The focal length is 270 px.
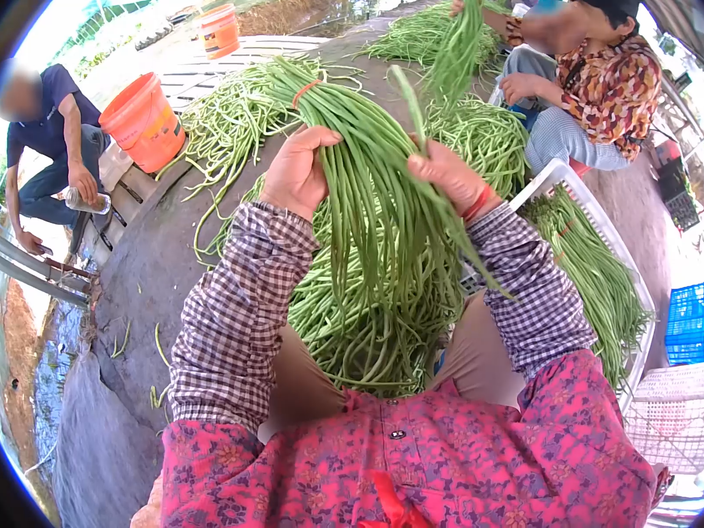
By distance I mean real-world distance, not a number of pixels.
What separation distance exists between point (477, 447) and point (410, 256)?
0.23m

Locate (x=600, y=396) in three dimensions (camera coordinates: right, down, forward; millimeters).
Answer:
(220, 122, 141)

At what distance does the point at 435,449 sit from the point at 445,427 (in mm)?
48

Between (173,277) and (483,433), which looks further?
(173,277)

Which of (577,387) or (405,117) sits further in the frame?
(405,117)

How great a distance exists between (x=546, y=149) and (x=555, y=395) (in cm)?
63.8

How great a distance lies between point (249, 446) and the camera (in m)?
0.17

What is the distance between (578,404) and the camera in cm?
14.6

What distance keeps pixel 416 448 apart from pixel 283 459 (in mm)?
122

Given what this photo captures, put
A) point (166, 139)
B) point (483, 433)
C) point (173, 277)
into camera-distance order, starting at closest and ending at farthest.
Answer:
point (483, 433) < point (173, 277) < point (166, 139)

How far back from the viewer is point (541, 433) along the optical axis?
142 millimetres

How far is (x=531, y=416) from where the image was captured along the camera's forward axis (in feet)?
0.64

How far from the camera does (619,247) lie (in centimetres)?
48.2

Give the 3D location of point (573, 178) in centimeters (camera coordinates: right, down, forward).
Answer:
(59.1, -23.3, 51.8)

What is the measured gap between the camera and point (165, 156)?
2.829 ft

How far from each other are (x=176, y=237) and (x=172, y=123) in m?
0.55

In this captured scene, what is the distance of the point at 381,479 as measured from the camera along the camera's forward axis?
141 mm

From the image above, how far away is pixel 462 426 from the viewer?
0.22 meters

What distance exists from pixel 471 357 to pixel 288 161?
0.35 meters

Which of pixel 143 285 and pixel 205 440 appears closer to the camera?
pixel 205 440

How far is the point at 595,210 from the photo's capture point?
0.51m

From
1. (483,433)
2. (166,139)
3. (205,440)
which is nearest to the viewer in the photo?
(205,440)

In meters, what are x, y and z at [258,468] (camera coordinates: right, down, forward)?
(-0.068, 0.142, 0.140)
